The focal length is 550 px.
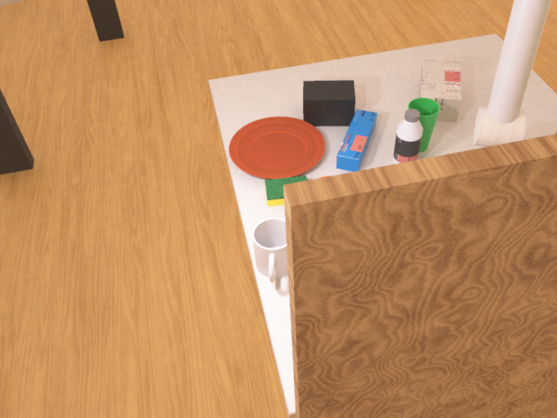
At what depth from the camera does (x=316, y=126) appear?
1343mm

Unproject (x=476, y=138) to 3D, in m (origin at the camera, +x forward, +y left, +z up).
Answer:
(1.030, -0.369, 0.130)

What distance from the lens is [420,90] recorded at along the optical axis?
1367mm

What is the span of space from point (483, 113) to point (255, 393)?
46.41 inches

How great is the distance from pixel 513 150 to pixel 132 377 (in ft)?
5.63

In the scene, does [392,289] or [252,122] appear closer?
[392,289]

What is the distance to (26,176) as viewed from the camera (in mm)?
2571

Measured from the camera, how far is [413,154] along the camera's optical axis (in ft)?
3.93

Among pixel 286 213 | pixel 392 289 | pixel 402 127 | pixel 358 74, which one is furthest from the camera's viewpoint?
pixel 358 74

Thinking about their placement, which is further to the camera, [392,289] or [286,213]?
[392,289]

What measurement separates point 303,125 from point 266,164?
0.15m

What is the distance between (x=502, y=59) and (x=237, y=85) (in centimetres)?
72.7

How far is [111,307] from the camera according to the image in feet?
6.70

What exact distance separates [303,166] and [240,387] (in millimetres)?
906

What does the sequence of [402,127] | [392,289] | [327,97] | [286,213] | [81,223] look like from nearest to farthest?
[286,213]
[392,289]
[402,127]
[327,97]
[81,223]

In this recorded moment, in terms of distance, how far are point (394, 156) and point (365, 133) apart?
86 millimetres

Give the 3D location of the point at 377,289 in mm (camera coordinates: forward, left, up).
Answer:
(431, -77, -63)

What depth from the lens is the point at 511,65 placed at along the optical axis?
0.94m

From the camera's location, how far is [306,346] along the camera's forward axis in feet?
1.54

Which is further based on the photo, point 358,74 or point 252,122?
point 358,74

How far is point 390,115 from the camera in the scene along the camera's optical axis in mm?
1362

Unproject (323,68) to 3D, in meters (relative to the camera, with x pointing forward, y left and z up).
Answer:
(1.521, -0.124, 0.386)

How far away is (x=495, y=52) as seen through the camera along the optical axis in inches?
60.46
